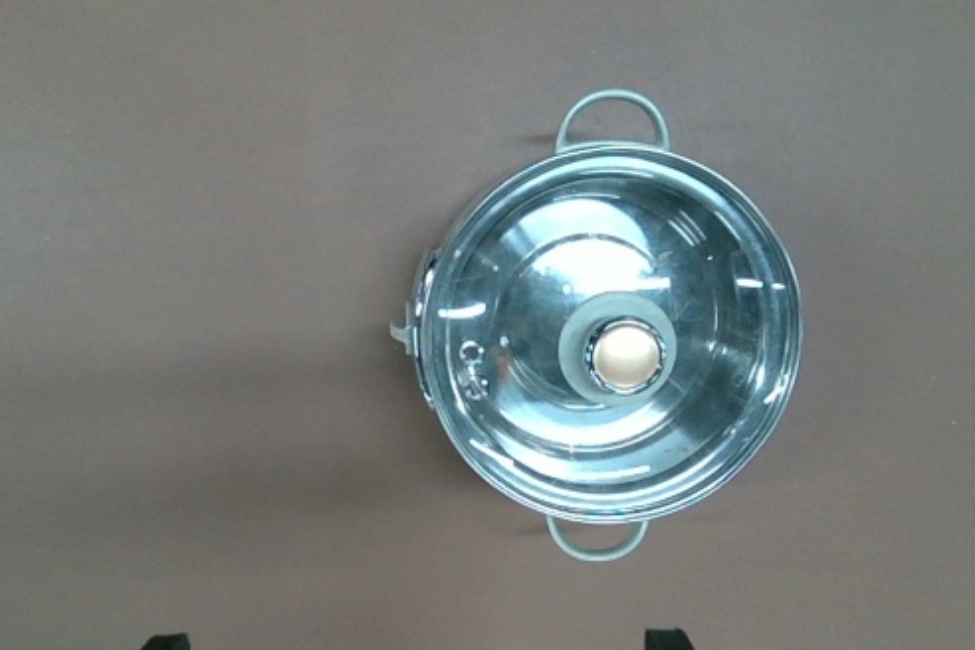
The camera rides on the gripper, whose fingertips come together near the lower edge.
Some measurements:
the pot at column 599, row 331 z-depth - 43.9 cm
shift to point the fingers at the pot at column 599, row 331 - Right 8.7 cm and up 4.7 cm
